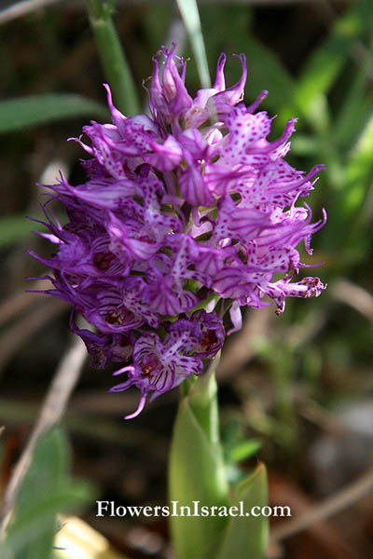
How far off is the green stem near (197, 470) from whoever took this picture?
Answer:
~4.7 inches
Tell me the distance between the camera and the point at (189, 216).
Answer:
~4.2 inches
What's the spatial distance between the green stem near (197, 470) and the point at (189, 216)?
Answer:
~1.5 inches
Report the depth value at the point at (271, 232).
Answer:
~4.2 inches
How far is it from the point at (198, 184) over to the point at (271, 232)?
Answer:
~0.5 inches
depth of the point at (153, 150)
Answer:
~4.0 inches
